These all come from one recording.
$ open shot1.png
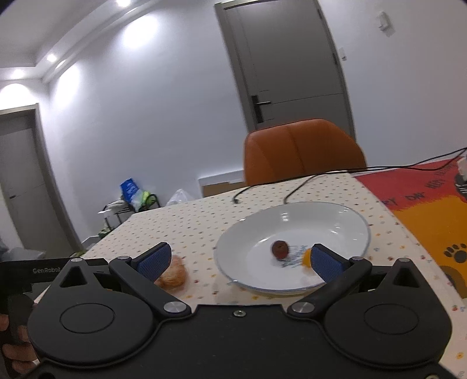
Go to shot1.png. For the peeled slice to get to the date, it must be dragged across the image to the right.
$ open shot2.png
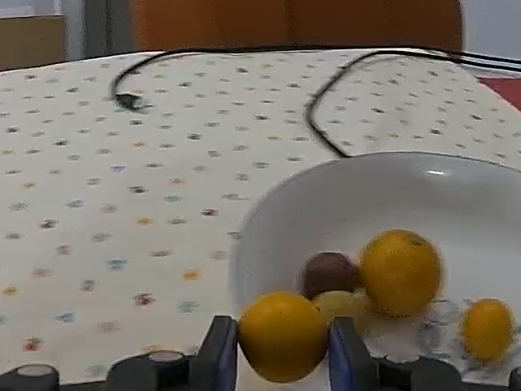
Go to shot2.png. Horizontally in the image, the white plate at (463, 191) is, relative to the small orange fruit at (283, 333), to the right.
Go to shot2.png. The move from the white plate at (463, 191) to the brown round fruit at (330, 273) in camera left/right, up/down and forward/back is 3.1 inches left, 1.4 inches down and 2.6 inches back.
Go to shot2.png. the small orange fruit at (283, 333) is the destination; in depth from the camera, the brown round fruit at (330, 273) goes closer
